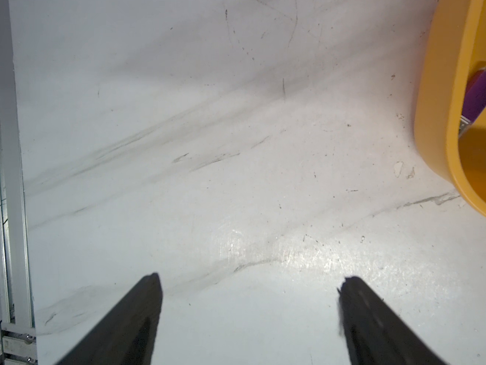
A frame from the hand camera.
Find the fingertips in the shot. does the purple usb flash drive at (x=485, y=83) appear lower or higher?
higher
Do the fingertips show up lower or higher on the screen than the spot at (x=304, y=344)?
higher
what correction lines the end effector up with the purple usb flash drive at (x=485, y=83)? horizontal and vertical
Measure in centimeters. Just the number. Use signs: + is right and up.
[16.1, 4.8]
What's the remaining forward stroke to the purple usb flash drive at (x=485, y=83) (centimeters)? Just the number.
11.1
